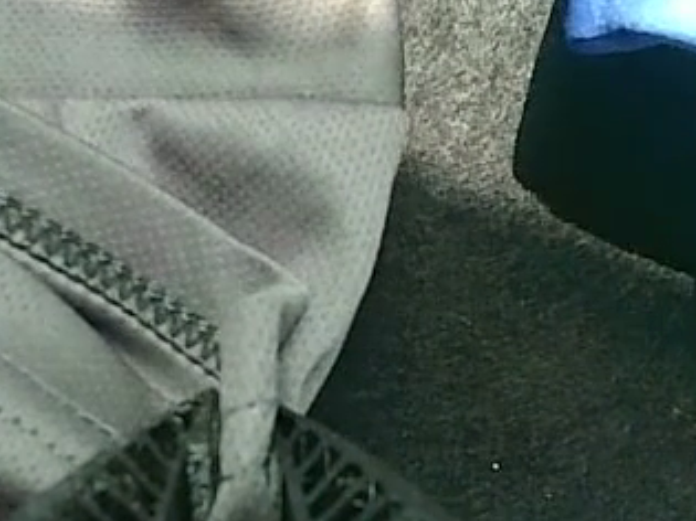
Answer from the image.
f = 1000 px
Along the camera's viewing axis, the surface at (666, 29) is 13 centimetres out.
In camera coordinates, the surface at (412, 133) has a depth of 18 centimetres.
Taking the surface at (193, 268) as the reference, the surface at (465, 186) is farther away by 4 centimetres.
Measured from the camera, the surface at (617, 201) is 19 centimetres away.
Between the surface at (82, 25) and the surface at (542, 486), the one that comes first in depth is the surface at (82, 25).
